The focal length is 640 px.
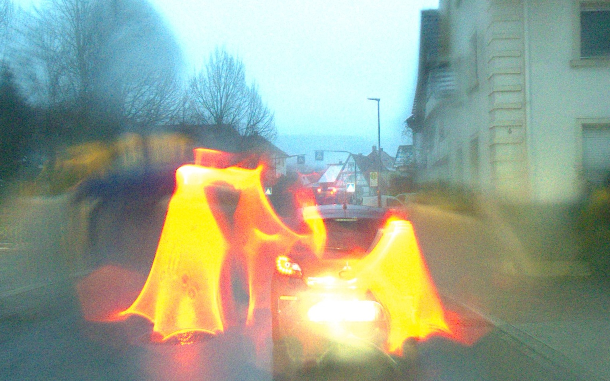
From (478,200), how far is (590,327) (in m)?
9.77

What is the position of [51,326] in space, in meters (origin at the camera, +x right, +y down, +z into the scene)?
(-3.17, 1.62, 8.15)

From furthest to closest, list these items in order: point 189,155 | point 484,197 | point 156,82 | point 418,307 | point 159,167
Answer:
point 189,155 → point 159,167 → point 156,82 → point 484,197 → point 418,307

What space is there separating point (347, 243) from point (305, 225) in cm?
49

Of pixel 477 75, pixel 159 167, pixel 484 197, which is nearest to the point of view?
pixel 484 197

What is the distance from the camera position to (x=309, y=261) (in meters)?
6.43

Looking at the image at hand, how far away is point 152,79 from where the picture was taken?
2559cm

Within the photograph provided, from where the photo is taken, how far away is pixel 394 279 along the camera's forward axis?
6.33 meters

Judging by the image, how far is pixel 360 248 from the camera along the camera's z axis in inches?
253

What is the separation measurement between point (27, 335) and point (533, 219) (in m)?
10.7

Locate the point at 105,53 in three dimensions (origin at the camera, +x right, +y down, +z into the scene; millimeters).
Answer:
(-7898, -5164, 25935)

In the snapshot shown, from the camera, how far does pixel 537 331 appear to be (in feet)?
24.0

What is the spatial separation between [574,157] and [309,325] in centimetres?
1015

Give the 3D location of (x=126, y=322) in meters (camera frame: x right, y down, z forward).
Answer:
(-2.30, 1.62, 8.36)

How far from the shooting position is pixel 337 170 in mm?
61155

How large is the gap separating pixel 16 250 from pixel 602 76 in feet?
53.8

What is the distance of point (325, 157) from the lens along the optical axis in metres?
61.2

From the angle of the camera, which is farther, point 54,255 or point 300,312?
point 54,255

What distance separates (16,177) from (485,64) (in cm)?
2451

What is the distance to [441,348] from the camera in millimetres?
6458

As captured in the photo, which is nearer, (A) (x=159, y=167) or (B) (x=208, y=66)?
(A) (x=159, y=167)

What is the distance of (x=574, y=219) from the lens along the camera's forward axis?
14184 mm

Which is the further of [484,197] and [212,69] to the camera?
[212,69]
